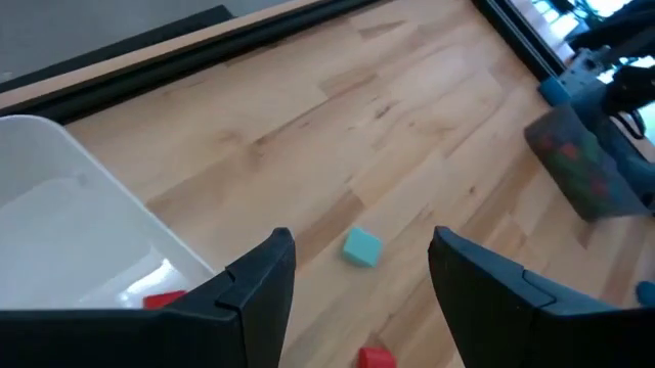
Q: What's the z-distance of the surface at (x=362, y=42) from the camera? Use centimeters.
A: 46.4 centimeters
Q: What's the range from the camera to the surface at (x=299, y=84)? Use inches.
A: 15.6 inches
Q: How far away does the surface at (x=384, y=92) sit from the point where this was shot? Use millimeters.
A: 446 millimeters
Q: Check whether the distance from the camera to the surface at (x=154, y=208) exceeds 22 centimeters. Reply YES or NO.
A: YES
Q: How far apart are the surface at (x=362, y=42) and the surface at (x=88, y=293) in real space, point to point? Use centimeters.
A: 42.4 centimeters
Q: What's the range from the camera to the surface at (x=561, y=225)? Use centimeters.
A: 49.1 centimeters
